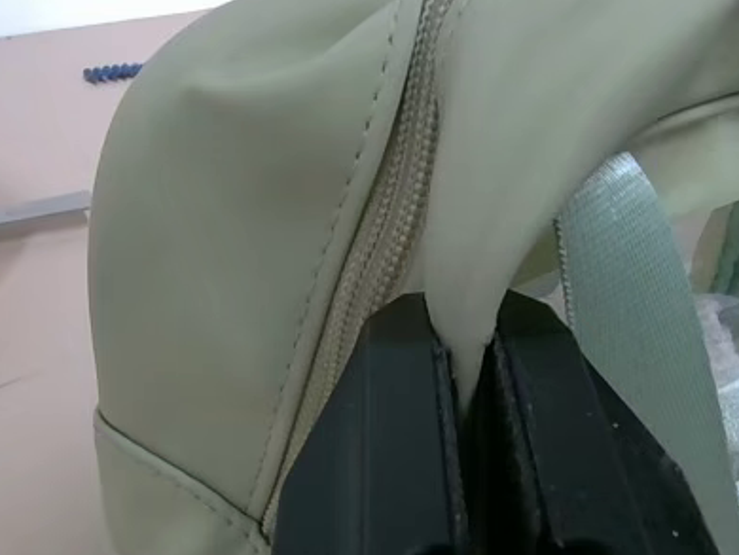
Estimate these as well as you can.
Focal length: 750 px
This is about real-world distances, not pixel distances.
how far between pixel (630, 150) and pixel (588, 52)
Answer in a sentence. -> That's roughly 1.6 centimetres.
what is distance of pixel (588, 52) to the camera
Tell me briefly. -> Close to 9.5 centimetres.
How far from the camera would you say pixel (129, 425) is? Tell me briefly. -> Somewhere near 14.3 centimetres.
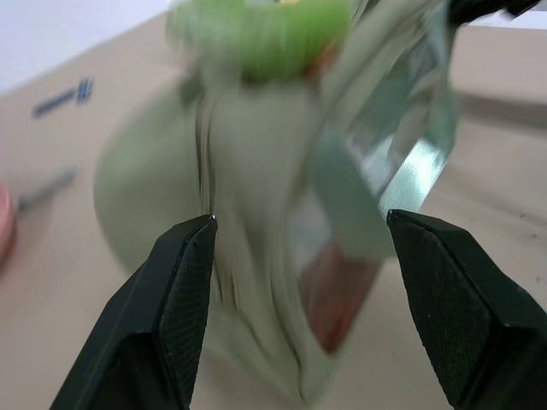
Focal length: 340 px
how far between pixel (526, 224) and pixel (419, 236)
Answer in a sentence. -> That's roughly 22.7 centimetres.
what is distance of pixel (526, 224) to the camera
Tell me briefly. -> Close to 25.2 centimetres.
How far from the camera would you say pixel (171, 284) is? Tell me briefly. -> Somewhere near 6.5 centimetres.
